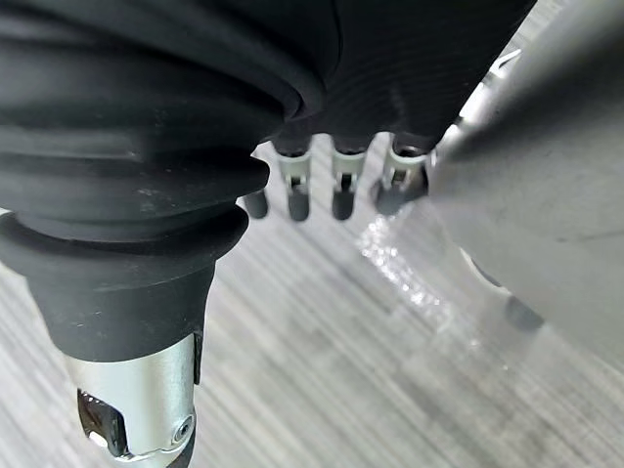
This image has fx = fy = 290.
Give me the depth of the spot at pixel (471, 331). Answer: Its depth is about 61.9 cm.
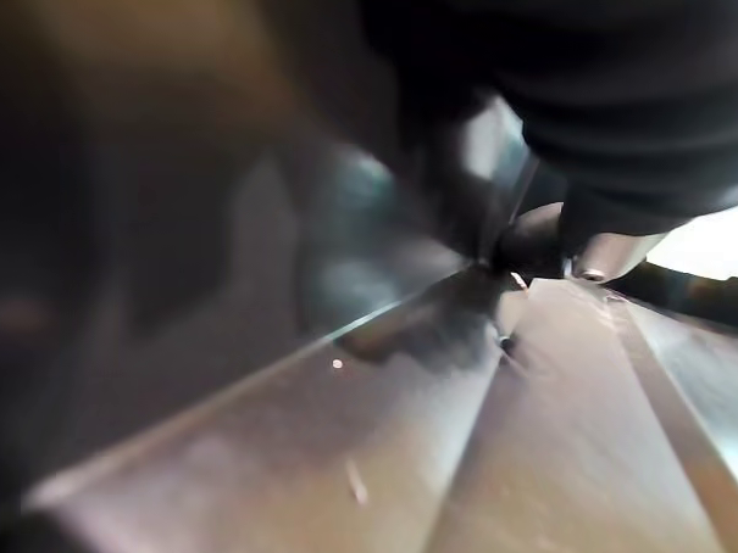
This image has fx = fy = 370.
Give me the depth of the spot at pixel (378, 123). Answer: Its depth is about 6.6 cm.
